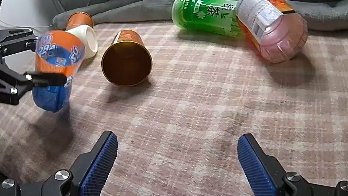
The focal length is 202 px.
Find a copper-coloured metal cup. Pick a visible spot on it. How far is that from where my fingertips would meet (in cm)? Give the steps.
Where the fingertips would meet: pixel (177, 139), depth: about 12.9 cm
Copper-coloured metal cup: pixel (127, 58), depth: about 32.0 cm
Forward = object depth - fingertip depth = 32.0 - 12.9 = 19.1 cm
Right of the fingertips: about -7.9 cm
Down from the fingertips: about -7.7 cm
Total distance = sqrt(forward^2 + right^2 + down^2) = sqrt(19.1^2 + (-7.9)^2 + (-7.7)^2) = 22.1 cm
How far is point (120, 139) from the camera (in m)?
0.227
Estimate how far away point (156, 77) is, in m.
0.299
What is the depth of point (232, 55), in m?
0.296
